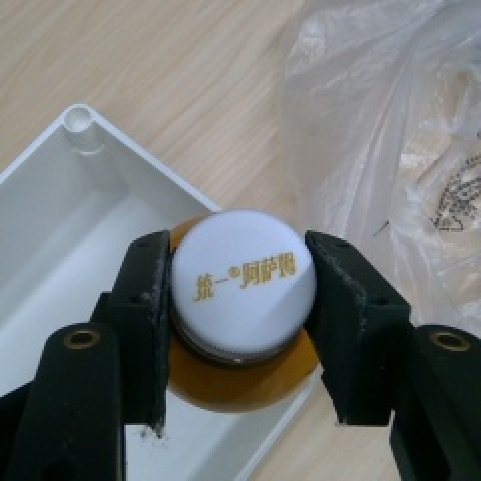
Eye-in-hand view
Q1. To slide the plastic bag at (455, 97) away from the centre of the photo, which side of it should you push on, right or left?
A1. Left

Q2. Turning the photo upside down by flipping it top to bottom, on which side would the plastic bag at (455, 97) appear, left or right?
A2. Right

